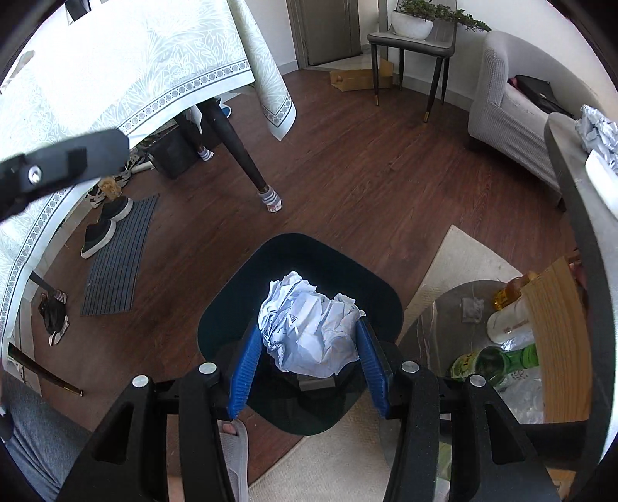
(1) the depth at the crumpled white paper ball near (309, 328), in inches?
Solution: 4.5 in.
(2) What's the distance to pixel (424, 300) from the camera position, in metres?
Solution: The depth is 0.541 m.
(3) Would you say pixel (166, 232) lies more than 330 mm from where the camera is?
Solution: Yes
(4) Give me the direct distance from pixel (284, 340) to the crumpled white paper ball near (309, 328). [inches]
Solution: 0.5 in
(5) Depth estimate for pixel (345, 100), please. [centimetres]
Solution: The depth is 113.4 cm.
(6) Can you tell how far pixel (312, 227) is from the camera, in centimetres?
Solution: Somewhere near 69.7 cm.
